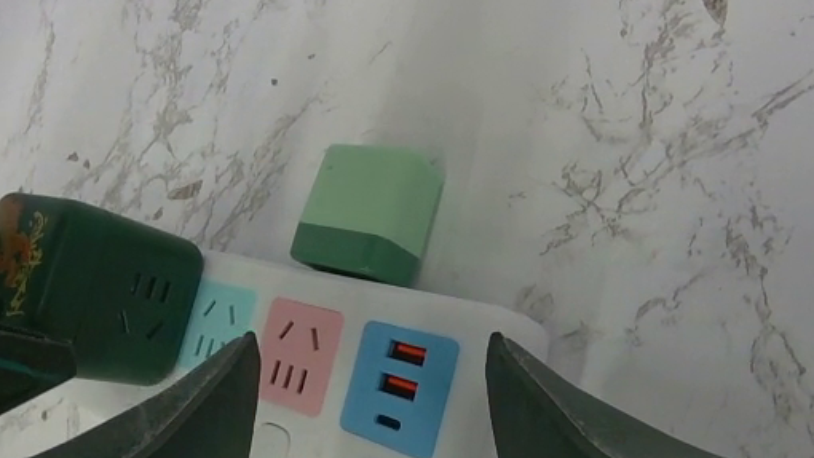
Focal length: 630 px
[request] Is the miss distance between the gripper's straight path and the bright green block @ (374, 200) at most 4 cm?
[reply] Yes
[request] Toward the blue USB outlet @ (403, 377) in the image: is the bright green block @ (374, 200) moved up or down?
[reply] down
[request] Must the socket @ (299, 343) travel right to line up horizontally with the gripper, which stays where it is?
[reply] Yes
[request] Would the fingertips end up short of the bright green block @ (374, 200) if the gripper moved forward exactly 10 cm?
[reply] No
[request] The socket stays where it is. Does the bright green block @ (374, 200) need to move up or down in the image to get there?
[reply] down
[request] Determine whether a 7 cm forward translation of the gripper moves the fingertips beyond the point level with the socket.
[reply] Yes
